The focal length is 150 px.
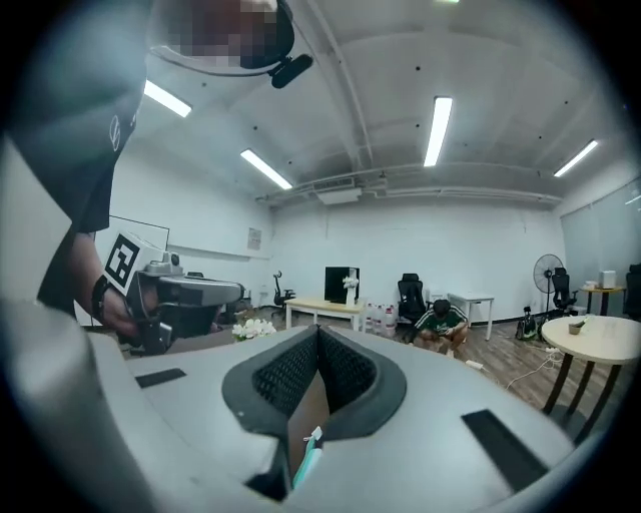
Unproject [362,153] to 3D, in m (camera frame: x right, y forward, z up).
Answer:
(0.866, 2.726, 2.061)

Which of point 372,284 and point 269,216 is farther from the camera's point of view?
point 269,216

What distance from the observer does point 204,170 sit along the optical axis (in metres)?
2.54

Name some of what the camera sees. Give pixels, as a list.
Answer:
- pouch (308, 458)

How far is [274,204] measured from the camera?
4496 mm

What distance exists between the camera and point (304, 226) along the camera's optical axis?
4090 mm

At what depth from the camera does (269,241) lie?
4.52 meters

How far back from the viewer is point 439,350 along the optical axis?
1608 millimetres

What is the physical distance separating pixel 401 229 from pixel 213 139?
13.605 ft

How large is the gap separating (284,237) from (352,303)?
316.8 centimetres

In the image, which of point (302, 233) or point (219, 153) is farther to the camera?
point (302, 233)

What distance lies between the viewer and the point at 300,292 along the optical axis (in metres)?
3.88

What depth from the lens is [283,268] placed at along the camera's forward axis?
166.02 inches

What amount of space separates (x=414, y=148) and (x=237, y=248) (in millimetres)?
4595

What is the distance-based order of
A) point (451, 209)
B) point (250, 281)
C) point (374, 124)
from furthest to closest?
point (250, 281) > point (451, 209) > point (374, 124)

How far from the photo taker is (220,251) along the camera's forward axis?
9.980 ft

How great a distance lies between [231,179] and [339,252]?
3.24 meters

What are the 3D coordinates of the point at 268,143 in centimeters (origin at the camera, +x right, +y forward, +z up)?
(-95.8, 238.1, 205.6)
